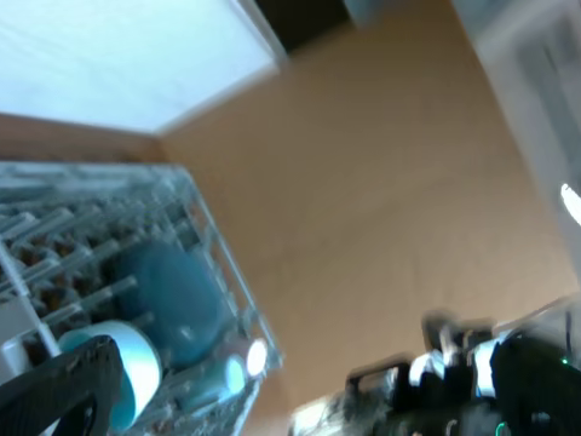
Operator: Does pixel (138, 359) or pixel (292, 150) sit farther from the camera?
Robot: pixel (292, 150)
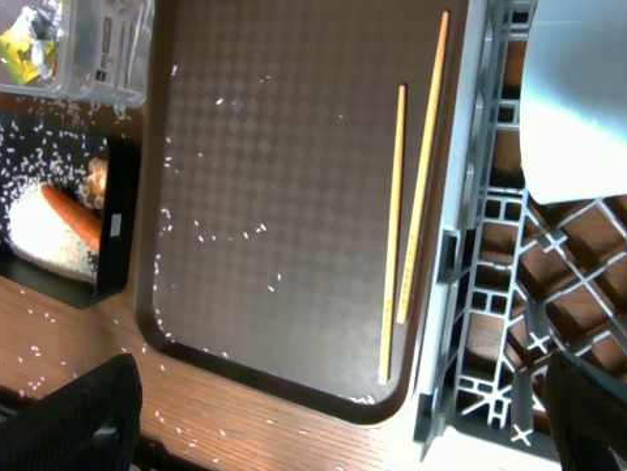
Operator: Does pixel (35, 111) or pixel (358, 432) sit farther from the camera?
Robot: pixel (35, 111)
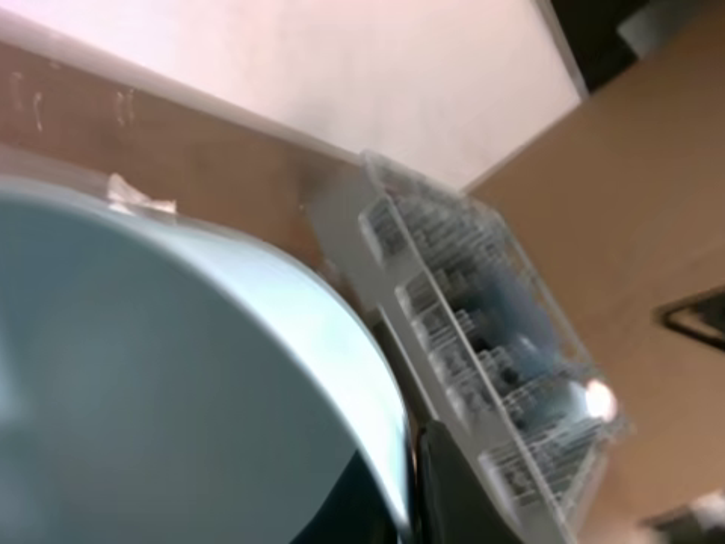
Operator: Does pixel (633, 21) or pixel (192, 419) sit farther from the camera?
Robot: pixel (633, 21)
